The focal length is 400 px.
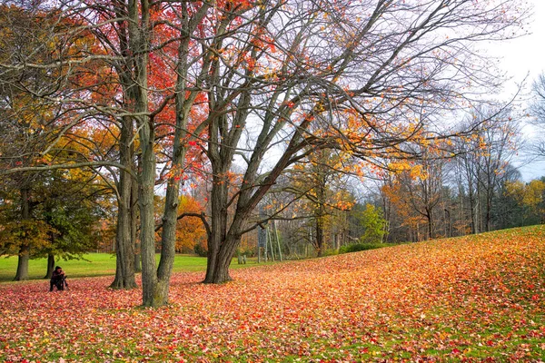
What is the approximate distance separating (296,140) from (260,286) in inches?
198

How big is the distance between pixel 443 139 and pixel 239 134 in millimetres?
8009

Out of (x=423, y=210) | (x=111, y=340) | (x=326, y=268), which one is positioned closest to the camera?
(x=111, y=340)

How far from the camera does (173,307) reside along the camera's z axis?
9031mm

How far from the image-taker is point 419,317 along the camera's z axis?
316 inches

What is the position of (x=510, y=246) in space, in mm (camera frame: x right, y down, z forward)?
(8656, 2358, 14648)

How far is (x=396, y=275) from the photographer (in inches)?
531

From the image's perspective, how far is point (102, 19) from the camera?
1068cm

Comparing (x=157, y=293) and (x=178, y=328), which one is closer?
(x=178, y=328)

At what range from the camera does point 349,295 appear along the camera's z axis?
10.8 m

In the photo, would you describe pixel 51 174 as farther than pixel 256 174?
Yes

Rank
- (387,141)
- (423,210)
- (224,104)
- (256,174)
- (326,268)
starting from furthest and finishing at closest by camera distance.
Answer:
(423,210) → (326,268) → (256,174) → (224,104) → (387,141)

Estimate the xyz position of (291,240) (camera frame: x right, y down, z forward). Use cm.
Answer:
(176, 563, 3819)

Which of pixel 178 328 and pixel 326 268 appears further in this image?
pixel 326 268

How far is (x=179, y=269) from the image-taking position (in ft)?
92.8

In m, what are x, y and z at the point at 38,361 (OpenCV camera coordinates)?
(-2.91, 2.24, 5.02)

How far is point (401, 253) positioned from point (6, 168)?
54.1 feet

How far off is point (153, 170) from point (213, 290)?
499 cm

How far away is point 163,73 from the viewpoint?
12.9 meters

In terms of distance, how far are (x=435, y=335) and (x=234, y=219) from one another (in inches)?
337

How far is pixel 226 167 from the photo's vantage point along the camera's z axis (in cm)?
1442

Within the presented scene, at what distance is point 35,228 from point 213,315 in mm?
17292

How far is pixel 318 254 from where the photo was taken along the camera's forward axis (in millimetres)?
29375
